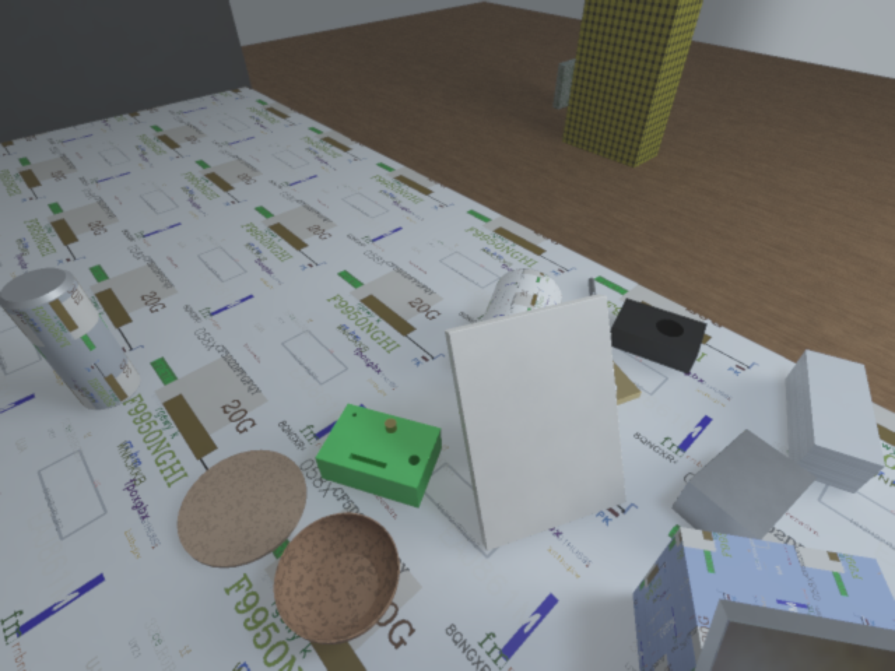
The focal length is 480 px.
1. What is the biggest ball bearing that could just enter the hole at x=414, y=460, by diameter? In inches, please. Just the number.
0.4
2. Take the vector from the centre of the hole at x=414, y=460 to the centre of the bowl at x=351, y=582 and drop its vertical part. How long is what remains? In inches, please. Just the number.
3.9
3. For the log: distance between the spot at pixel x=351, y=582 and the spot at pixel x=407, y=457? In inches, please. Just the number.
3.8
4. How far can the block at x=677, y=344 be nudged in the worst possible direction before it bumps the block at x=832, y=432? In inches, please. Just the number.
3.4
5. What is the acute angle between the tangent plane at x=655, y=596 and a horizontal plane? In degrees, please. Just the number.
90
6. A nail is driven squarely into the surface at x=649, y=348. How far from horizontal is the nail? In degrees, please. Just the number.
1
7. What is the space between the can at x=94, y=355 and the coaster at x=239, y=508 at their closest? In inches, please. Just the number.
5.1
